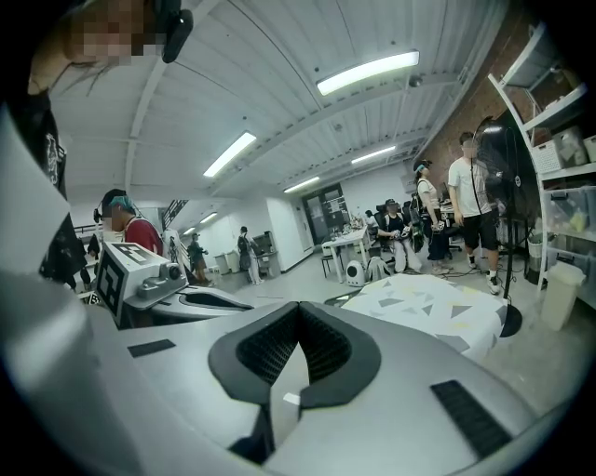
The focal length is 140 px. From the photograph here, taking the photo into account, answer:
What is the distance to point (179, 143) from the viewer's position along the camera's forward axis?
5.402 ft

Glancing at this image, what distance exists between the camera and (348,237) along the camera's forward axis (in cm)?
244.7

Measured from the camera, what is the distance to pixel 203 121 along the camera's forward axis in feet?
4.831

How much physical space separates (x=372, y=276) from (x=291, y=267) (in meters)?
2.701

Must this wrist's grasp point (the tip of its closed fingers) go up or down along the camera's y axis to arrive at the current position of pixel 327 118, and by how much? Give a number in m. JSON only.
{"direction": "up", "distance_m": 1.831}

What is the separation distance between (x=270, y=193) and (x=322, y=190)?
1.932m

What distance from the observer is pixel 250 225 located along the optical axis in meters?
4.245

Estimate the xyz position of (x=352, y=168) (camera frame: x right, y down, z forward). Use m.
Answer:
(1.812, -1.992, 4.175)

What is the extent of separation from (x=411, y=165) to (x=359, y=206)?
245.4 centimetres

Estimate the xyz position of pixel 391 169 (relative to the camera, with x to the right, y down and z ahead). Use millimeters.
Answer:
(3333, -2120, 4161)

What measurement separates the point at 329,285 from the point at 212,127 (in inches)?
129.54

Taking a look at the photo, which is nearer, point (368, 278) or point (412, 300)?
point (412, 300)

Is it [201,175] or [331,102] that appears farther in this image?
[201,175]

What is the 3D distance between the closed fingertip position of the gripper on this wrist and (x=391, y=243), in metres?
2.458

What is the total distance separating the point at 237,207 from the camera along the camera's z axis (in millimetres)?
4424

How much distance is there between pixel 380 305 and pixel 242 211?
4467 mm

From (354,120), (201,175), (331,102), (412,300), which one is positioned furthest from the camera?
(201,175)

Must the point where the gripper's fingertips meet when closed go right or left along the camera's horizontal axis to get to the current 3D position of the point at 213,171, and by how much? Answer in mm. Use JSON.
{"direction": "left", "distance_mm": 1452}

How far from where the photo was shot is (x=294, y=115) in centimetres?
192.8

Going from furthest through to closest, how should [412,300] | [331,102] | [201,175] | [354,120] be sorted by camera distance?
[201,175]
[354,120]
[331,102]
[412,300]

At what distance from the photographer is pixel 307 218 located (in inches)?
205.93

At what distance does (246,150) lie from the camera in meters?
2.498

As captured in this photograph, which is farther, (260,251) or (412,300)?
(260,251)

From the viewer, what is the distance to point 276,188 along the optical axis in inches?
179.94

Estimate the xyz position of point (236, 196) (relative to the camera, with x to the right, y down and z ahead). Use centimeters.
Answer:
(-202.3, -111.4, 441.0)

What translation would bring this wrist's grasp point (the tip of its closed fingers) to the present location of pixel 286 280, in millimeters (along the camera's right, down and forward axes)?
(-249, 1200, 3248)

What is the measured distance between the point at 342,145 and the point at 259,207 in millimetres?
2880
